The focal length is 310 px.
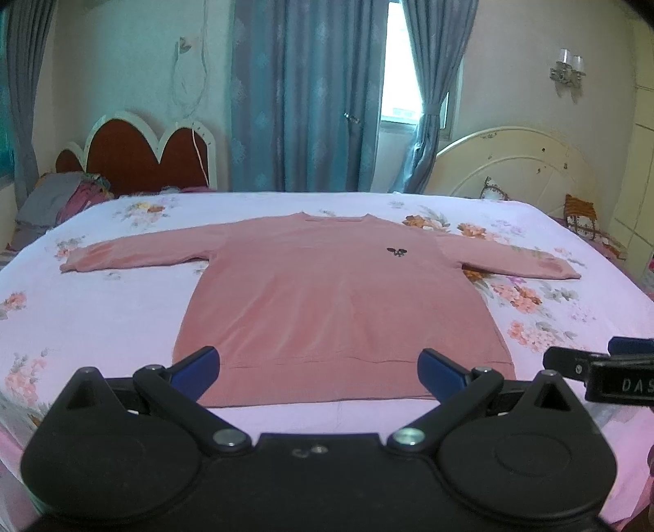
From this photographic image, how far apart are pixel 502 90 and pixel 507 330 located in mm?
1885

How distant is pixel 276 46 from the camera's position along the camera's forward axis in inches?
52.48

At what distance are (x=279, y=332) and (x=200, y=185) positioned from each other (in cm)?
166.3

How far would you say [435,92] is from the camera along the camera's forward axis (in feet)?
4.708

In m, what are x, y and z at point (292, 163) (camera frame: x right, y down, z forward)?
(-0.161, -0.674, 1.702)

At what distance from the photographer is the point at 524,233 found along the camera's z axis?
804 mm

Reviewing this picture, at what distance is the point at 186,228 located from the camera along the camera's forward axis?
2.366 ft

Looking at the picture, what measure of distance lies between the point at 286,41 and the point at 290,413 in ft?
5.827

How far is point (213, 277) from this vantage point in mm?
537

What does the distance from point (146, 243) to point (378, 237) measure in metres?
0.560

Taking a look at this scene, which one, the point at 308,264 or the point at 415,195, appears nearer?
the point at 308,264

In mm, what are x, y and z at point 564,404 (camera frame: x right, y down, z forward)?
(75, 39, 65)

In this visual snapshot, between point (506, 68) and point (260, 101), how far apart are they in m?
1.607

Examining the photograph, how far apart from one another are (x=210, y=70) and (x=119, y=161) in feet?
2.854

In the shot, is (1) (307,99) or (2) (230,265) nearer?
(2) (230,265)

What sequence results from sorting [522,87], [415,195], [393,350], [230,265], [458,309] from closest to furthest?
1. [393,350]
2. [458,309]
3. [230,265]
4. [415,195]
5. [522,87]

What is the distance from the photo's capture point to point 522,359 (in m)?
0.368

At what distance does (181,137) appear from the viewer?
162.0cm

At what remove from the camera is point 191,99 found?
1.534 meters

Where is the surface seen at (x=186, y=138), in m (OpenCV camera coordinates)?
(-0.825, -0.865, 1.626)

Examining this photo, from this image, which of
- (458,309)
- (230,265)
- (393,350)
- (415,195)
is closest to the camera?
(393,350)

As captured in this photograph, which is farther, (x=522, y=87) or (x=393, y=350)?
(x=522, y=87)

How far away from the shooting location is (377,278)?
0.556 metres
